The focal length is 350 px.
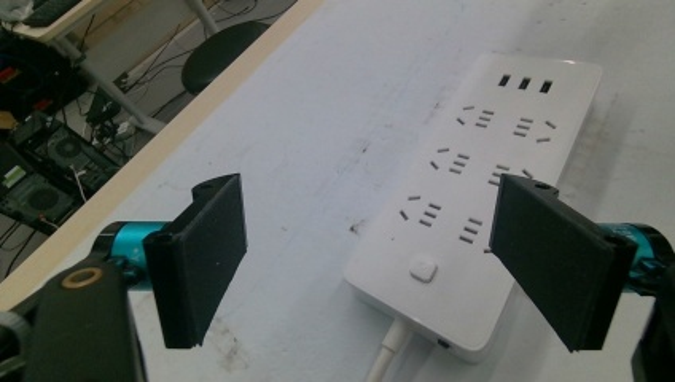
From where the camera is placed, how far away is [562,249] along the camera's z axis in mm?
76

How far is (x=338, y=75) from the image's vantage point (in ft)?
1.211

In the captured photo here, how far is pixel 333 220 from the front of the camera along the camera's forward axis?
26.6cm

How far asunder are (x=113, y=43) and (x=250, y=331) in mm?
1674

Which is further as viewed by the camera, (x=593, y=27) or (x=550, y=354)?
(x=593, y=27)

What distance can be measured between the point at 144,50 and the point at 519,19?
1709 mm

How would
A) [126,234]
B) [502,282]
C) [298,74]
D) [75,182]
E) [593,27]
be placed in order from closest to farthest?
[126,234]
[502,282]
[593,27]
[298,74]
[75,182]

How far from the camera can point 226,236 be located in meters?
0.092

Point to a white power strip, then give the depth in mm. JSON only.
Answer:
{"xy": [478, 215], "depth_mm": 201}

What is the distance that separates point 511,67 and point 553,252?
0.736 ft

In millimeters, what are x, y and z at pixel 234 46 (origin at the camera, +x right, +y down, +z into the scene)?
(-292, -409, 975)

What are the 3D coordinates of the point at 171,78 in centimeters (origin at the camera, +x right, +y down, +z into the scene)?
(-92.3, -62.3, 190.4)

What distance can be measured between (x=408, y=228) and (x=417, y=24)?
0.270 m

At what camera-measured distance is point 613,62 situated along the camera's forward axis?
270 mm

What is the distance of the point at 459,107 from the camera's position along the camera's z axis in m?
0.253

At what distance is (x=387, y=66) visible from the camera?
13.89 inches

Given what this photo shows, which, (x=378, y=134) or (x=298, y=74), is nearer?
(x=378, y=134)

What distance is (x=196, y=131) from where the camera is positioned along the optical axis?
392mm
